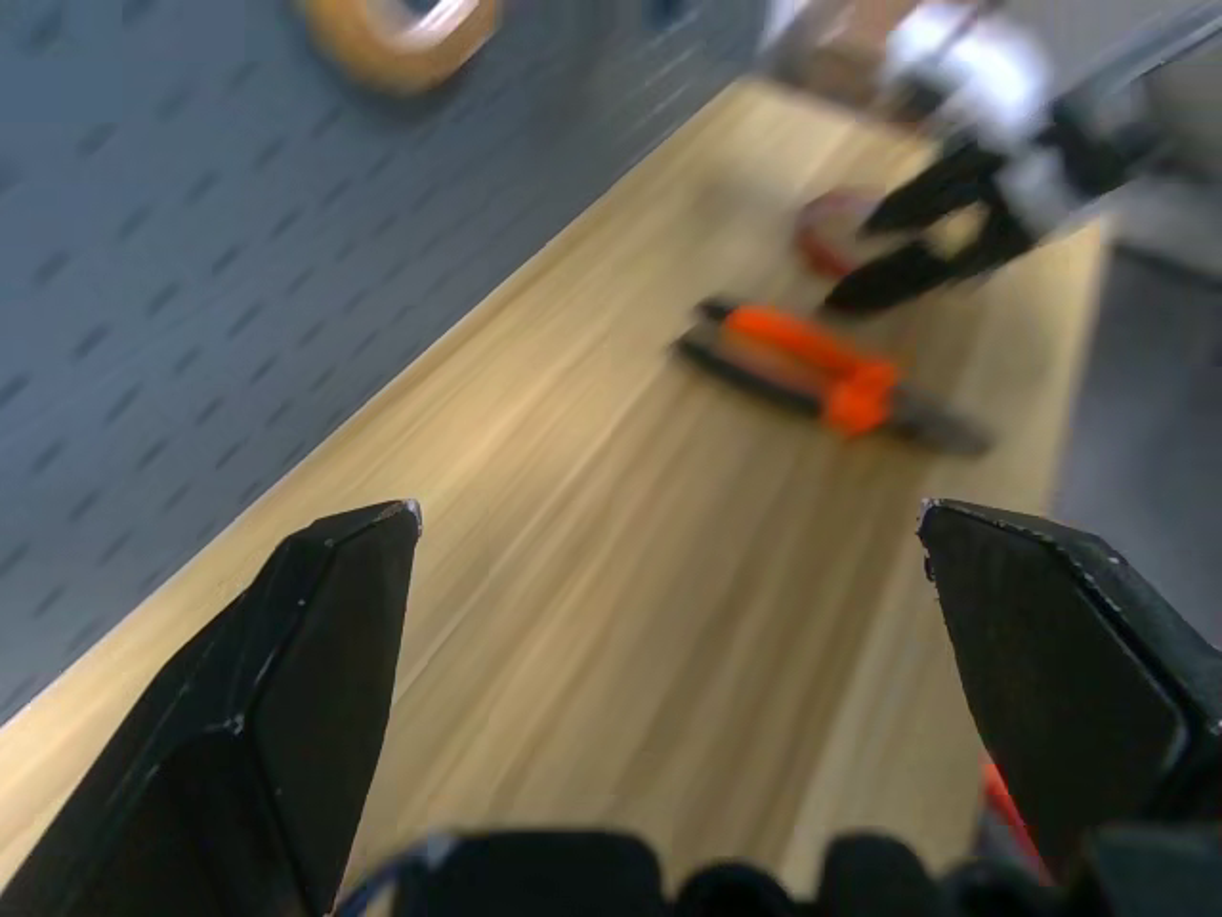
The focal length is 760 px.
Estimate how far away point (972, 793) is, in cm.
26.3
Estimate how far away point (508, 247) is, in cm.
38.1
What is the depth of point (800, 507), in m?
0.336
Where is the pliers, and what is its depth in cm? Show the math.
Pixel: (783, 358)
Endpoints: (702, 319), (984, 450)
Size in pixels = sqrt((984 - 702)^2 + (450 - 319)^2) = 311 px
True size: about 15.6 cm
Distance = focal length * true size / size in pixels = 760 * 15.6 / 311 = 38.1 cm
